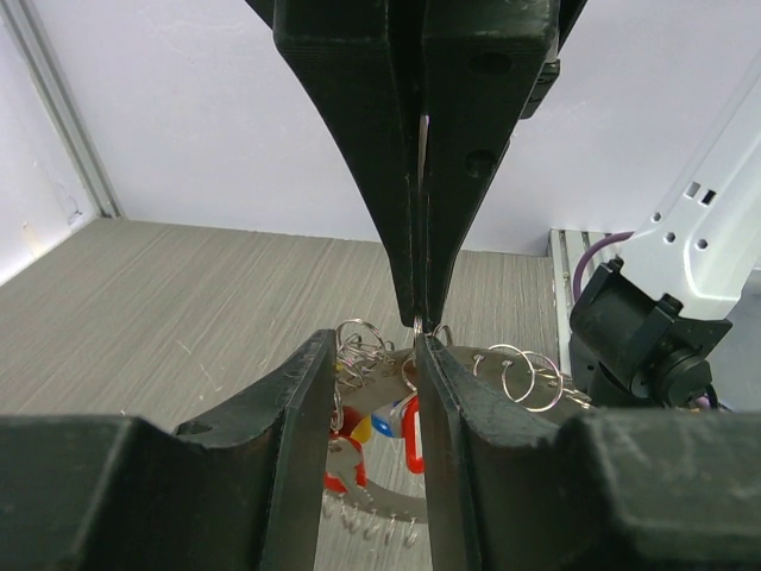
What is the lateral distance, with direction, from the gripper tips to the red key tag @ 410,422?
Right: 0.014m
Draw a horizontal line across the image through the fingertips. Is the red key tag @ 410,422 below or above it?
Below
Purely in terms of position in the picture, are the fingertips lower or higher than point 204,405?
Higher
